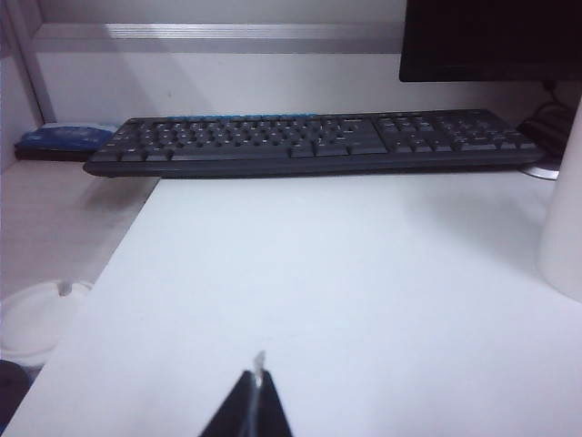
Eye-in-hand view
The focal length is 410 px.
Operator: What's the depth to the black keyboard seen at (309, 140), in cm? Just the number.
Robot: 42.6
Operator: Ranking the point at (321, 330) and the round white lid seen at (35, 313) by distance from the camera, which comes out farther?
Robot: round white lid seen at (35, 313)
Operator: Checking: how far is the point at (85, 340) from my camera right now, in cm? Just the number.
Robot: 23.4
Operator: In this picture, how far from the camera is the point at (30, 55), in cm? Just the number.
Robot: 57.0
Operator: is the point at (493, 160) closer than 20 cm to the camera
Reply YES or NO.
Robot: NO
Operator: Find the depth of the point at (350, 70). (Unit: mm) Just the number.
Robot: 571
